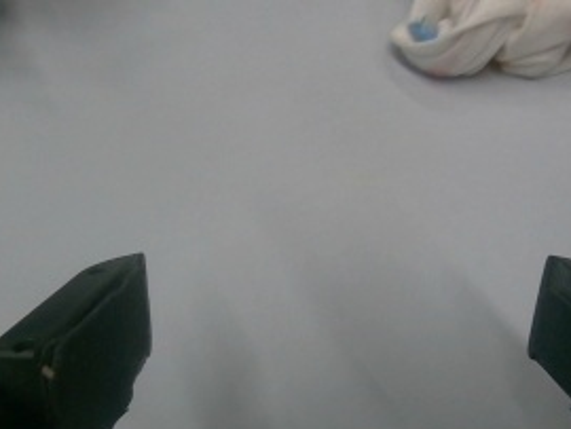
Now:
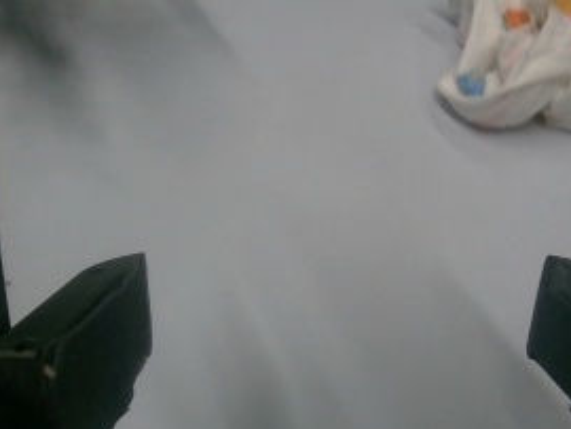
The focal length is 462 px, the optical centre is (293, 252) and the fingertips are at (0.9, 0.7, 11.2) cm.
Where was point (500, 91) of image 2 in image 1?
[452, 33]
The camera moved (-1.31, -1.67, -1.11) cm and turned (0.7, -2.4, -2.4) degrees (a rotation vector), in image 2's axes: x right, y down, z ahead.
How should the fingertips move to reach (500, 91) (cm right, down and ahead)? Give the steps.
Same point in image 1: (452, 33)
Lens distortion: small
Corrected for the turn = (452, 33) rotated by (-0.7, 2.4, 2.4) degrees = (482, 44)
Parallax in y = 44 - 91 = -47 px
Pixels from centre = 44 - 252 = -208 px
Depth = (focal length * move down - pixels from centre * move ahead) / parallax = (462 * (-1.67) - (-208) * (-1.11)) / (-47) = (-771.54 - 230.88) / (-47) = -1002.42 / (-47) = 21.3 cm
Right of the camera = (x - centre x) * depth / focal length = (500 - 293) * 21.3 / 462 = 9.5 cm
Down from the camera = (y - centre y) * depth / focal length = (91 - 252) * 21.3 / 462 = -7.4 cm
From the fingertips = (right, down, depth) - fingertips = (9.5, -7.4, 21.3) - (0.9, 0.7, 11.2) = (8.6, -8.1, 10.1) cm
If I closed now, would that point be between the fingertips? no
